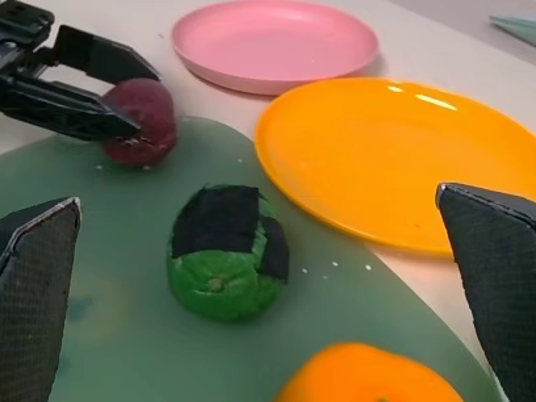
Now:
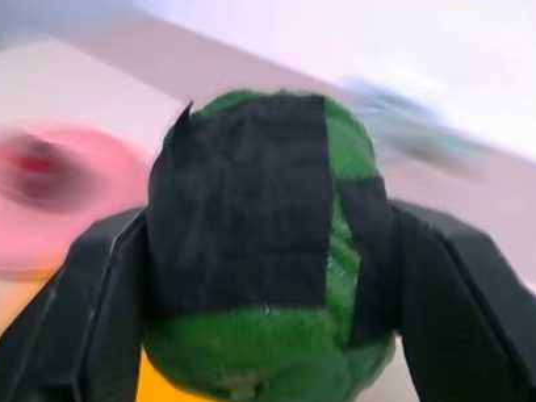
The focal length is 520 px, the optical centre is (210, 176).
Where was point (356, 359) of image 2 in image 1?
on the gripper
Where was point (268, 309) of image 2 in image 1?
moved
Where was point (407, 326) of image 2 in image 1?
on the gripper
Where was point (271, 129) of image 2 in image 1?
moved
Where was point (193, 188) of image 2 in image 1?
moved
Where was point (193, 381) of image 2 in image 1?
on the gripper
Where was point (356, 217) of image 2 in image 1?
on the gripper
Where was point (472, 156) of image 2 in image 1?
out of view
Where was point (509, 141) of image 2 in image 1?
out of view
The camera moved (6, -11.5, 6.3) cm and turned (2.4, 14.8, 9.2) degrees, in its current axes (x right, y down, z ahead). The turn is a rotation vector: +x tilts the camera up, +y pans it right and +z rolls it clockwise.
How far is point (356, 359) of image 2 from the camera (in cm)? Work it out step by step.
In image 1: it moves with the camera, so can't triangulate
Estimated depth ≈ 8.2 cm
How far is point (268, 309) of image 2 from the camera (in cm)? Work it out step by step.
In image 1: it moved, so can't triangulate
Estimated depth ≈ 7.7 cm
